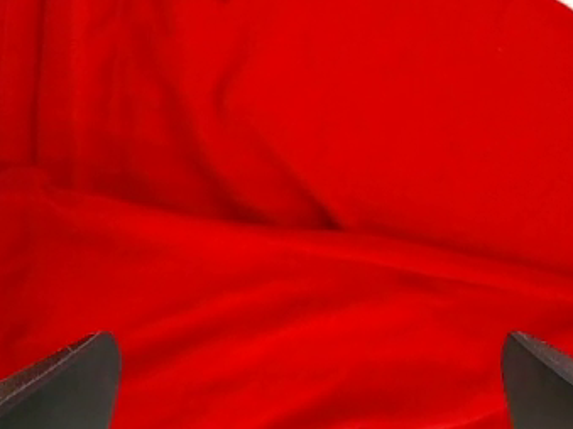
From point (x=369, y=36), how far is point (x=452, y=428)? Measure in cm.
22.5

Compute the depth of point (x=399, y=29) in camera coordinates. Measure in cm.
36.7

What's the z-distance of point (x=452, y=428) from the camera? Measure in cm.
37.3

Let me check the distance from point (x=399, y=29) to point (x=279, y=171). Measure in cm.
10.8

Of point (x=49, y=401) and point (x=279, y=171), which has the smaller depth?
point (x=49, y=401)

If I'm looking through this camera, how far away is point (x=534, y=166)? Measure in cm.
40.7

